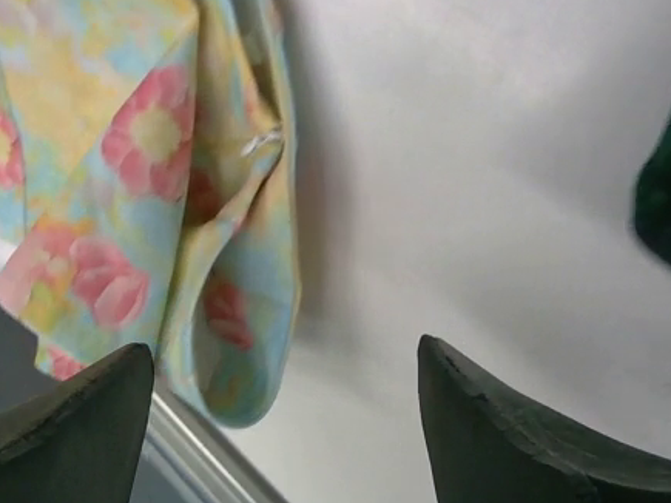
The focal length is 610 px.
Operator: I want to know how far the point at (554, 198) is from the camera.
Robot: 17.8 cm.
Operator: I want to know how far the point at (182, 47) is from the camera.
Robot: 22.5 cm.
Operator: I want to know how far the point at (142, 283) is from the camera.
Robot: 24.1 cm.
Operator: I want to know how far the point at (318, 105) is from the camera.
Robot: 22.1 cm.
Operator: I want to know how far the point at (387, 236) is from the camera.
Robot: 22.5 cm.
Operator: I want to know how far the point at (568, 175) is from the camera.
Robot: 17.2 cm.
